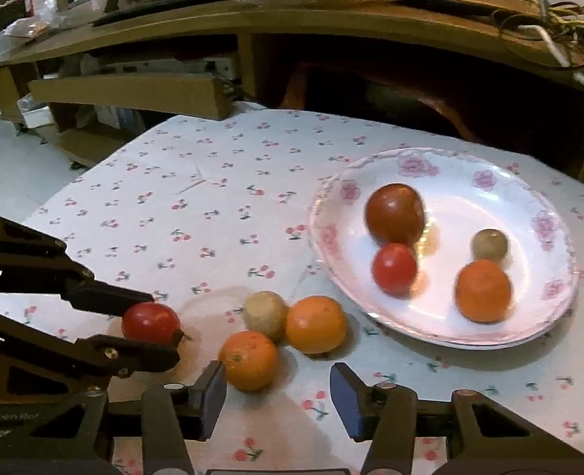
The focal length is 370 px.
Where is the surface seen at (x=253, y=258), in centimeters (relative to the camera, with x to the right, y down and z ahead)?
(-2.6, 1.5, 25.4)

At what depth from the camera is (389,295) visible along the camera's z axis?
20.9 cm

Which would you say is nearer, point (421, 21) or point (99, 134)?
point (421, 21)

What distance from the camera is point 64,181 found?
89.2 cm

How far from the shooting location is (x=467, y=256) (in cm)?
22.7

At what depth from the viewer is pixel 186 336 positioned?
211 millimetres

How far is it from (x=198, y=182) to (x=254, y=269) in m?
0.126

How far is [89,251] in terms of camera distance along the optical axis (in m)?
0.276

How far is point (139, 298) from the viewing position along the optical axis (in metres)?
0.197

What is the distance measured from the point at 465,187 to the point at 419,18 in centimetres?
16.7

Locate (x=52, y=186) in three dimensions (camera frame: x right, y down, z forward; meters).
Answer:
(-0.687, -0.167, 0.890)

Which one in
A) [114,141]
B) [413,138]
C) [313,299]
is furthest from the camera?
[114,141]

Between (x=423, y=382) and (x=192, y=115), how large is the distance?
0.415 meters

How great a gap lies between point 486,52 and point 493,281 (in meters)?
0.229

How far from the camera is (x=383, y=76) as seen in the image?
1.322ft

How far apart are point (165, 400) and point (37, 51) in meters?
0.882

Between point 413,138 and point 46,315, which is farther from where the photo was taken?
point 413,138

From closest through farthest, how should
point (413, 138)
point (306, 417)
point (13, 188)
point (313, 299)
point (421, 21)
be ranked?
point (306, 417)
point (313, 299)
point (421, 21)
point (413, 138)
point (13, 188)

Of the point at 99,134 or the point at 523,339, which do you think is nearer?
the point at 523,339

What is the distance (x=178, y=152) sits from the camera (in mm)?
376

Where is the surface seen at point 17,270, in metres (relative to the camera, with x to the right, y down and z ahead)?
(-0.137, 0.012, 0.145)

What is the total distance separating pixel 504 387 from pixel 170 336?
0.614 feet

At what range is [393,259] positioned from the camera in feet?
0.658
